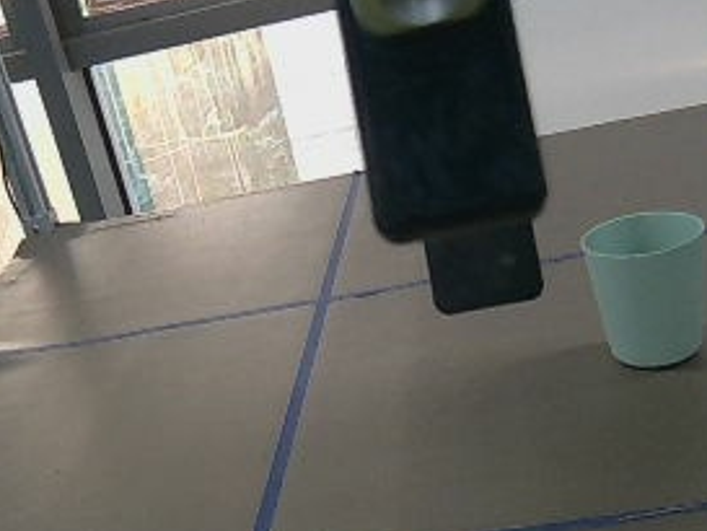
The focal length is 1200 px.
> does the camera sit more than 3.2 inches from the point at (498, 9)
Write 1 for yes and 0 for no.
1
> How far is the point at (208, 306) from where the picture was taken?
42.1 inches
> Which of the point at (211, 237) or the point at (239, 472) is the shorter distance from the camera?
The point at (239, 472)
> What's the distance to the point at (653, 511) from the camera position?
24.6 inches
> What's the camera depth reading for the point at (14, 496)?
31.4 inches
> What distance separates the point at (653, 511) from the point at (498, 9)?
20.3 inches
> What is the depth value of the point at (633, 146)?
49.2 inches
